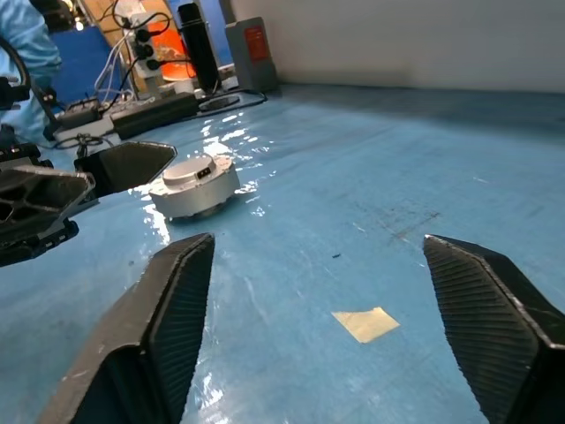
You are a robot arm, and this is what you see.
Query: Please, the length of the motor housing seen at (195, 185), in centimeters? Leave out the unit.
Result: 8.6
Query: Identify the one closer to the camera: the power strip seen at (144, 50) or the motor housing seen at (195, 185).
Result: motor housing
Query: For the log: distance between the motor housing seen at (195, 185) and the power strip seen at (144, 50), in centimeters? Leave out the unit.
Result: 72.2
